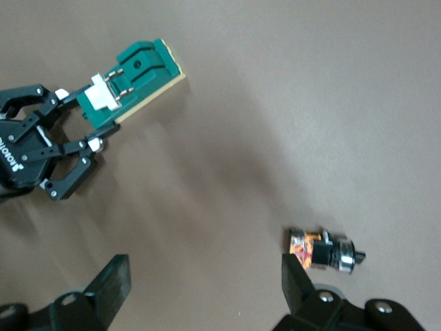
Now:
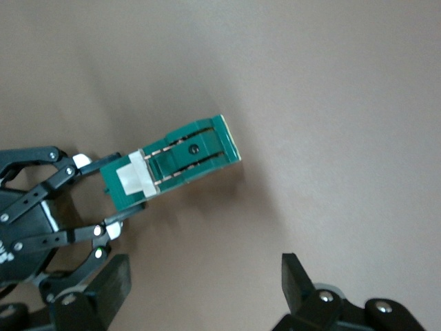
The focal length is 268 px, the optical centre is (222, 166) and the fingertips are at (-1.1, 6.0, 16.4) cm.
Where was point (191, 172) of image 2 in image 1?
[142, 86]
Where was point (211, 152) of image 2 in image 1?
[151, 64]
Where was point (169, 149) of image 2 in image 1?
[122, 70]
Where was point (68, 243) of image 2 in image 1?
[60, 153]
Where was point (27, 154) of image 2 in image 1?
[20, 92]
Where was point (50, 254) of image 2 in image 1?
[50, 165]
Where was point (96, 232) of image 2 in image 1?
[80, 145]
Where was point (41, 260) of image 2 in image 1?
[42, 167]
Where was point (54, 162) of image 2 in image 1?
[41, 96]
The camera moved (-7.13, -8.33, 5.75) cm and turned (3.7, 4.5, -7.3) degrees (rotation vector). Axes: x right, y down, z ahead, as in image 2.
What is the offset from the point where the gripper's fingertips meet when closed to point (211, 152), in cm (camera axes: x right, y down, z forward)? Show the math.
Same point in image 1: (151, 64)
Lens distortion: small
Corrected for the turn = (151, 64) rotated by (-3.7, -4.5, 7.3) degrees = (143, 72)
Shift in y = 72 - 152 = -80 px
Pixels from centre = 72 - 166 = -94 px
Depth = (focal length · move down - pixels from centre · move ahead) / shift = (268 · (-8.33) - (-94) · 5.75) / (-80) = (-2232.44 - (-540.5)) / (-80) = -1691.94 / (-80) = 21.1 cm
Right of the camera = (x - centre x) · depth / focal length = (211 - 222) · 21.1 / 268 = -0.9 cm
Down from the camera = (y - centre y) · depth / focal length = (152 - 166) · 21.1 / 268 = -1.1 cm
Offset = (right, down, depth) - fingertips = (-0.9, -1.1, 21.1) - (-1.1, 6.0, 16.4) = (0.2, -7.1, 4.7) cm
Between the fingers? no
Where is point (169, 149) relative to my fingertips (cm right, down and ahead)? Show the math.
Same point in image 1: (122, 70)
Lens distortion: small
Corrected for the turn = (122, 70) rotated by (-3.7, -4.5, 7.3) degrees = (112, 73)
Shift in y = 73 - 149 = -76 px
Pixels from centre = 73 - 166 = -93 px
Depth = (focal length · move down - pixels from centre · move ahead) / shift = (268 · (-8.33) - (-93) · 5.75) / (-76) = (-2232.44 - (-534.75)) / (-76) = -1697.69 / (-76) = 22.3 cm
Right of the camera = (x - centre x) · depth / focal length = (169 - 222) · 22.3 / 268 = -4.4 cm
Down from the camera = (y - centre y) · depth / focal length = (149 - 166) · 22.3 / 268 = -1.4 cm
Offset = (right, down, depth) - fingertips = (-4.4, -1.4, 22.3) - (-1.1, 6.0, 16.4) = (-3.3, -7.4, 5.9) cm
Between the fingers? no
